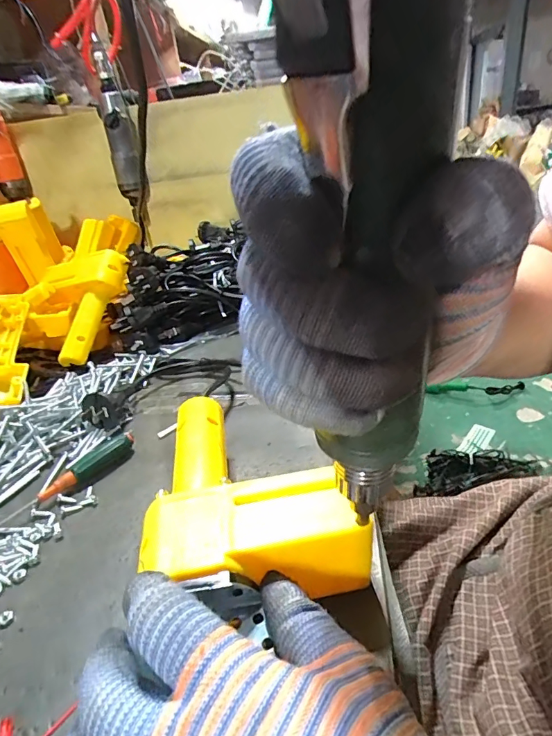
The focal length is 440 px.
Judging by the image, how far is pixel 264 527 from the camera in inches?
8.08

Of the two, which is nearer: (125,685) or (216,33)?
(125,685)

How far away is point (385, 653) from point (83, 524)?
0.20m

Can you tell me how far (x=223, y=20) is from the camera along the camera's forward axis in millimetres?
2199

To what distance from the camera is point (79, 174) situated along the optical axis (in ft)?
2.26

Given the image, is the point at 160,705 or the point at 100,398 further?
the point at 100,398

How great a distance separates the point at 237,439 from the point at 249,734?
9.20 inches

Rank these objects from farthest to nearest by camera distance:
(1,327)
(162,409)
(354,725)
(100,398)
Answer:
1. (1,327)
2. (162,409)
3. (100,398)
4. (354,725)

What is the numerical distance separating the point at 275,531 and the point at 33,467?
232 millimetres

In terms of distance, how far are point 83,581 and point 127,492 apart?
0.07 metres

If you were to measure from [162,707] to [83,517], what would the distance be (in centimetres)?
19.1

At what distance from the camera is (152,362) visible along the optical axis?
1.587 ft

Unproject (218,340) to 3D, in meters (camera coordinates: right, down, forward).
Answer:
(-0.070, -0.033, 0.527)

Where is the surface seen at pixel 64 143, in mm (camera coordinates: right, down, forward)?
(-320, -340, 664)

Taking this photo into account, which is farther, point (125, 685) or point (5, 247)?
point (5, 247)

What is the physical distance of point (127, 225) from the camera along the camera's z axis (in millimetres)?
712

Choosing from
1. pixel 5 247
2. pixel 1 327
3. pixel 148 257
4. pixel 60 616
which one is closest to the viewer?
pixel 60 616

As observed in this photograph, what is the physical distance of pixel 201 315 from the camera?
21.42 inches

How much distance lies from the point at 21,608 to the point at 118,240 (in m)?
0.62

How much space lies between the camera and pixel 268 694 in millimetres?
128

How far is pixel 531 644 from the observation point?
0.26 meters

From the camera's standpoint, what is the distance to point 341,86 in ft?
0.30

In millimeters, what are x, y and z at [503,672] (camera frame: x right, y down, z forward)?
(149, 200, 287)
